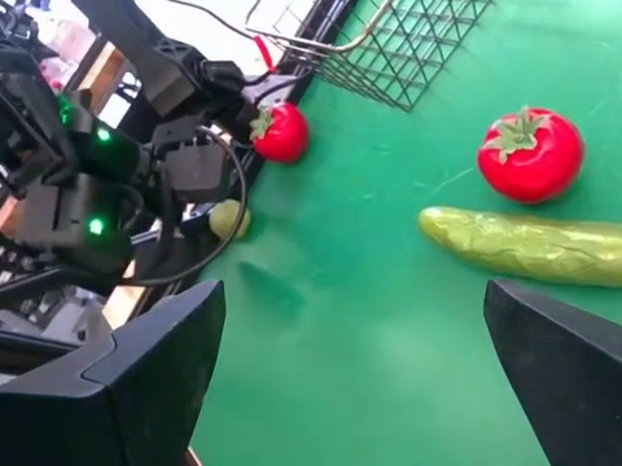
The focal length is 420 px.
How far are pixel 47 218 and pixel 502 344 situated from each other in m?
0.32

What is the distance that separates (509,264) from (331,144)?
278 mm

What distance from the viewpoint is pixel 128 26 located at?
435 millimetres

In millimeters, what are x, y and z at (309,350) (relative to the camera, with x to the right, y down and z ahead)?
(-2, 113, 408)

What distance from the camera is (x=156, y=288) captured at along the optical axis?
588mm

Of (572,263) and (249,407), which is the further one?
(249,407)

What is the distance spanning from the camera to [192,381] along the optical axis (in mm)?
86

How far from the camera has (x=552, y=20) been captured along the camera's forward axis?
38.1cm

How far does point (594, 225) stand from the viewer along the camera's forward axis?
25.8 cm

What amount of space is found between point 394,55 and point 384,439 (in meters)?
0.41

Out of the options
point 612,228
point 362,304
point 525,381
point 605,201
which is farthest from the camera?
point 362,304

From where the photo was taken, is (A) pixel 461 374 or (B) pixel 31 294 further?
(B) pixel 31 294

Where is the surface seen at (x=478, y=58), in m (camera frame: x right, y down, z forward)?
(0.170, -0.176, 0.418)

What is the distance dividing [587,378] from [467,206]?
1.005 ft

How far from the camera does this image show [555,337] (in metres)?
0.08

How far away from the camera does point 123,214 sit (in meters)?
0.35

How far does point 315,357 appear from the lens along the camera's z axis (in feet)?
1.31
